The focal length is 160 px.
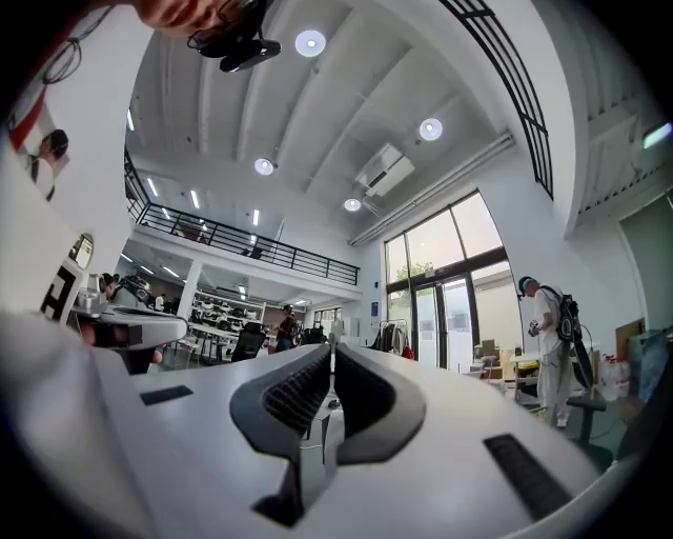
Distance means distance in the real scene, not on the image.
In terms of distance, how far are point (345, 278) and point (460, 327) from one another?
4204 mm

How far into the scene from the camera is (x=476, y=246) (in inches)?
121.62

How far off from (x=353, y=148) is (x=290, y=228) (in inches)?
142.39

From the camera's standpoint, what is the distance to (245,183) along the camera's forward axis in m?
5.50

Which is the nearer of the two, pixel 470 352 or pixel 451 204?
pixel 470 352

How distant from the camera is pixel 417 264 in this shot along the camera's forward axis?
14.872 feet

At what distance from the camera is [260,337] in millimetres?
2304

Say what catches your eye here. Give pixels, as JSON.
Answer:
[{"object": "backpack", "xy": [569, 320]}]

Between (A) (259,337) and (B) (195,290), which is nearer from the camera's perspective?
(A) (259,337)

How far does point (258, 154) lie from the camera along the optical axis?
15.658 ft

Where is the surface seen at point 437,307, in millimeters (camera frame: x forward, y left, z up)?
(3675, -2685, -1089)

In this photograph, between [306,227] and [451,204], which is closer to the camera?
[451,204]

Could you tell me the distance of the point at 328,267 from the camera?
19.553 ft

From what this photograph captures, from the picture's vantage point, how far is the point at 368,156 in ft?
14.68

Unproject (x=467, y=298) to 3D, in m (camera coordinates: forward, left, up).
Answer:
(3.083, -3.117, -0.757)

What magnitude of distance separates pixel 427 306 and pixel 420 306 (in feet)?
0.78

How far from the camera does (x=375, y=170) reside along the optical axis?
382.2cm

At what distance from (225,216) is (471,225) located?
9905 millimetres
